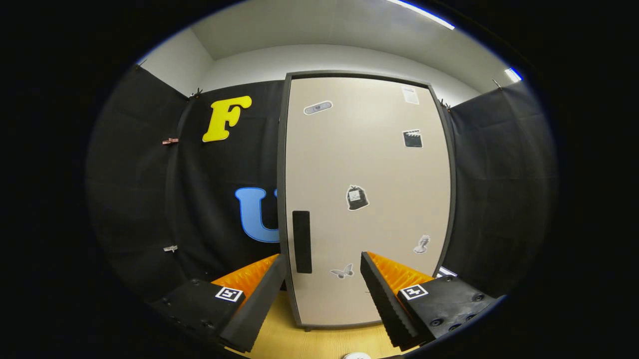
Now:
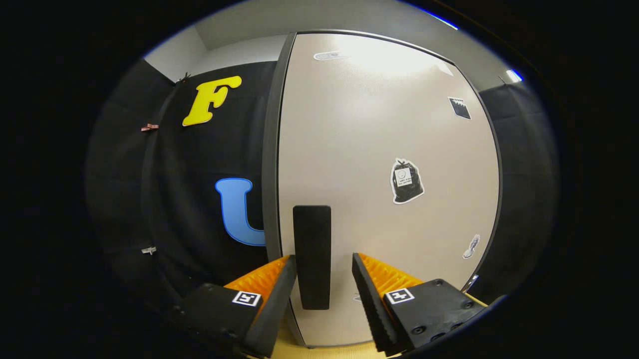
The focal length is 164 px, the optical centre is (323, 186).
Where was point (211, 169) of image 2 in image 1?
[231, 179]
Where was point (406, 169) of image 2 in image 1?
[356, 191]
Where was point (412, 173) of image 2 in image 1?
[360, 193]
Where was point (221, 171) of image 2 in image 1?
[240, 181]
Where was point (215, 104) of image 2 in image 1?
[231, 123]
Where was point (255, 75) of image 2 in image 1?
[263, 94]
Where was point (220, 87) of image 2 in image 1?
[233, 106]
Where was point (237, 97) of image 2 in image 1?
[249, 117]
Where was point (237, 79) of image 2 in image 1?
[248, 99]
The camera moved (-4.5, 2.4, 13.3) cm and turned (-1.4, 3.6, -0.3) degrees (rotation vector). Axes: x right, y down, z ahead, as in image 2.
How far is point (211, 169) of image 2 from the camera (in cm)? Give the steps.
In image 1: (231, 179)
Lens distortion: too large to triangulate
Depth by eye ~ 53.6 cm
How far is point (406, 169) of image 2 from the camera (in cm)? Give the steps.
In image 1: (356, 191)
Lens distortion: too large to triangulate
Depth by eye ~ 15.8 cm
